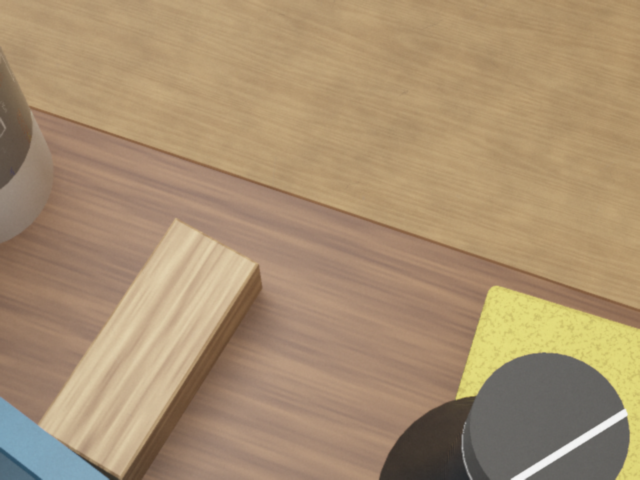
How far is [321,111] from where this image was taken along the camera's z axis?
1.199 metres

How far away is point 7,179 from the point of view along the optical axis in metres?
0.473

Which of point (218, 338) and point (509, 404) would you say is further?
point (218, 338)

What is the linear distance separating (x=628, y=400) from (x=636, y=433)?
0.039ft

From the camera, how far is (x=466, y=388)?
46.3cm

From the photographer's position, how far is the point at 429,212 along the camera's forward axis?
116.3 centimetres

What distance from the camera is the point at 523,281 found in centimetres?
50.3

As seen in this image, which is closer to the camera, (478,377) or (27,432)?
(27,432)

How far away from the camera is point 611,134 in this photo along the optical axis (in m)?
1.188

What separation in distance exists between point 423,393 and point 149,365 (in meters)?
0.102

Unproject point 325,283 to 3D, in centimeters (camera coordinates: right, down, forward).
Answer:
(0.2, 1.7, 50.3)

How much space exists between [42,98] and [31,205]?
0.726 metres

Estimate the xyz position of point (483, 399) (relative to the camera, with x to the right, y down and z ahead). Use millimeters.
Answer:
(31, 30, 251)

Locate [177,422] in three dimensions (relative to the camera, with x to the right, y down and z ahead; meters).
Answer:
(-0.052, 0.067, 0.483)

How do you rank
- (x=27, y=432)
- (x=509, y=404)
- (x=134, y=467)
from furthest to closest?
(x=134, y=467) → (x=27, y=432) → (x=509, y=404)

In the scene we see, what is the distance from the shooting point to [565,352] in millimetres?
467

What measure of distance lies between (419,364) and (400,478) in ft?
0.555

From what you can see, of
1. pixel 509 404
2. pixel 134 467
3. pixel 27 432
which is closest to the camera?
pixel 509 404

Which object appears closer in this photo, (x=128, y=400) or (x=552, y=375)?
(x=552, y=375)

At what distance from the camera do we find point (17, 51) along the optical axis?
1.223m

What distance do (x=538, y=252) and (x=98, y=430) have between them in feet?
2.447

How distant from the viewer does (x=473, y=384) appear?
1.521 ft

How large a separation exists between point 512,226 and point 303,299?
68.0cm
